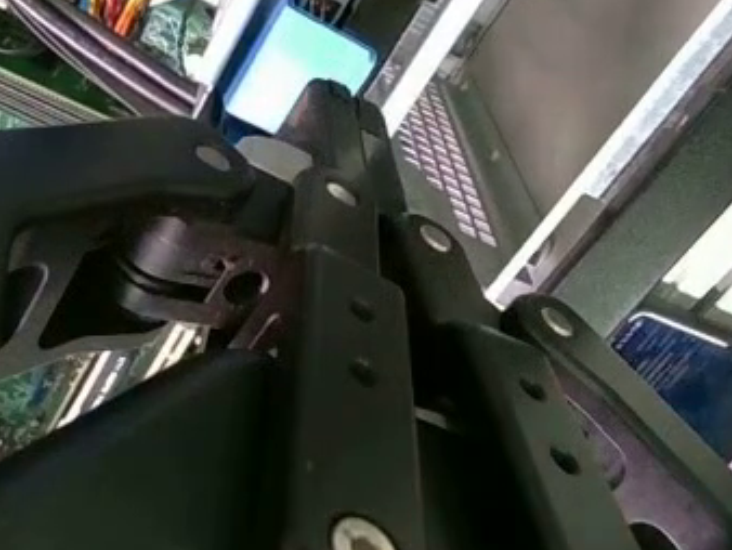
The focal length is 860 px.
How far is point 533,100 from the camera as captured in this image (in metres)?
0.27

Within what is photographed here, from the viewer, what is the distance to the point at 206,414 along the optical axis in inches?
3.16

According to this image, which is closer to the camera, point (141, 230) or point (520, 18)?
point (141, 230)

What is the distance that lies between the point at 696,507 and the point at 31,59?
25.3 cm

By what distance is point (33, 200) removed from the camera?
0.09m

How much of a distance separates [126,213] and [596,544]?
0.06 metres

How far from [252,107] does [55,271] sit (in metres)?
0.09

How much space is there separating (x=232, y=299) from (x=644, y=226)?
0.10 meters

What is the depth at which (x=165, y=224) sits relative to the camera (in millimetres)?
105

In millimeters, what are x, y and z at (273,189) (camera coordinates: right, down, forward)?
(-13, -12, 121)

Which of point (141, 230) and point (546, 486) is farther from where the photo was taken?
point (141, 230)

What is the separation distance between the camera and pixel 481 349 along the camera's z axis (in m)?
0.10

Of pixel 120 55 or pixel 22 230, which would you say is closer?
pixel 22 230

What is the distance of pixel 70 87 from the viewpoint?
0.29 meters

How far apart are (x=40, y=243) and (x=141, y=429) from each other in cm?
2.7

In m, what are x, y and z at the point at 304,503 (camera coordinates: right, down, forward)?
(-0.005, 0.017, 0.067)

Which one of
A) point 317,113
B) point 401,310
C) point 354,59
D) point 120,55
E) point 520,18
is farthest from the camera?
point 520,18

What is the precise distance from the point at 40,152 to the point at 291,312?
0.111 feet

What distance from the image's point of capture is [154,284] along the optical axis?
0.11m

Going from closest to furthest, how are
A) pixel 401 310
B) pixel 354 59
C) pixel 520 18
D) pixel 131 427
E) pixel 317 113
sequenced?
pixel 131 427 < pixel 401 310 < pixel 317 113 < pixel 354 59 < pixel 520 18

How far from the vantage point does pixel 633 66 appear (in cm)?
22.4

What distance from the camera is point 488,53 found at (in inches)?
12.53

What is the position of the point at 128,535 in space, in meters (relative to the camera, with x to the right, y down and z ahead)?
(-0.018, 0.020, 0.065)
